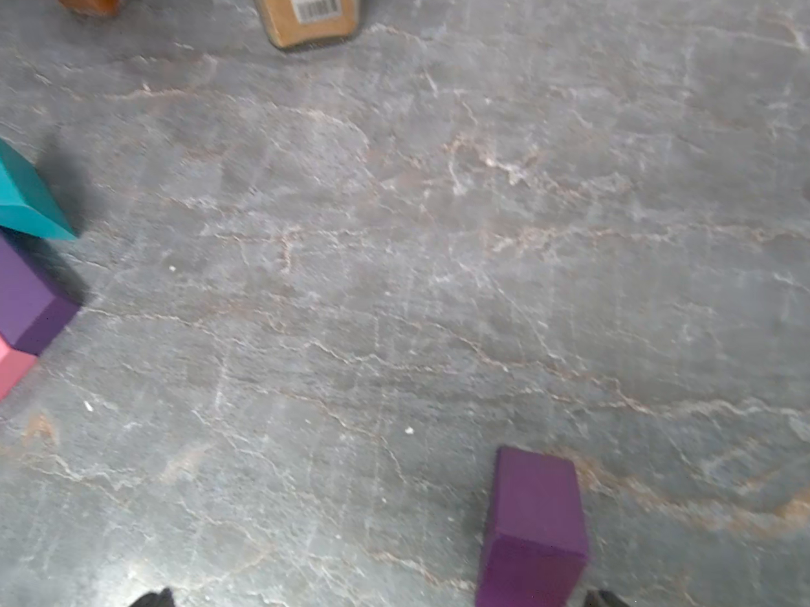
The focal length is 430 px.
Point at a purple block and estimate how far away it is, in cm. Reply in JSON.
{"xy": [536, 549], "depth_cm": 13.9}
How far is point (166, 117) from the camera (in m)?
0.234
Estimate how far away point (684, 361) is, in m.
0.172
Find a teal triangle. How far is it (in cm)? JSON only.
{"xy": [0, 188], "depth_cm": 20.1}
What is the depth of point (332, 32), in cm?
22.1
